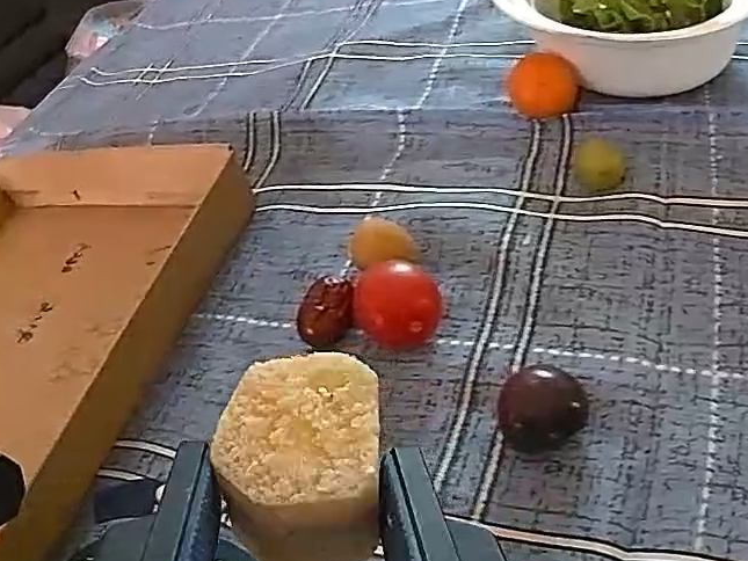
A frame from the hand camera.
**Would choosing the small orange @ (542, 87) be an error if the request was for whichever of the small orange @ (542, 87) and the red tomato @ (393, 296) is further right in the image?
a. no
b. yes**
a. no

**If the small orange @ (542, 87) had to be moved to sit on the centre marker, should it go right or left?
a. right
b. left**
b. left

**Which direction, left or right from the camera's perspective, does the green fruit @ (600, 166) travel if someone pushes it directly toward the red tomato @ (393, 296)?
a. right
b. left**
b. left

**Sliding the camera sideways to centre the shallow cardboard tray @ (27, 322), which way should it move, left or right?
a. left
b. right**
a. left

**A horizontal line sweeps up the photo from the bottom edge. Which of the small orange @ (542, 87) or the red tomato @ (393, 296) does it touch first?
a. the red tomato
b. the small orange**
a. the red tomato

**Turned upside down by a half turn, would the image show the shallow cardboard tray @ (27, 322) in its right half?
a. yes
b. no**
a. yes

